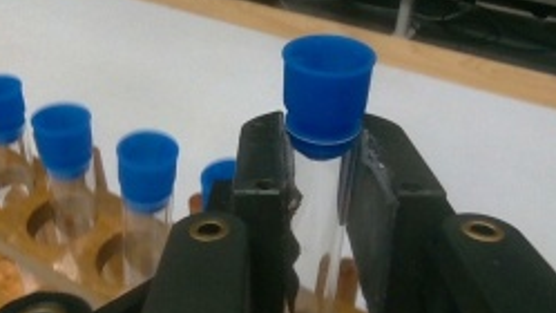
* **the end test tube seen at column 146, row 148 z-depth:** 13.3 centimeters
* **the blue cap seen at column 327, row 59 major axis length:** 1.8 centimeters
* **the blue cap seen at column 327, row 59 span across:** 1.2 centimeters
* **measured depth of the blue cap seen at column 327, row 59:** 7.3 centimeters
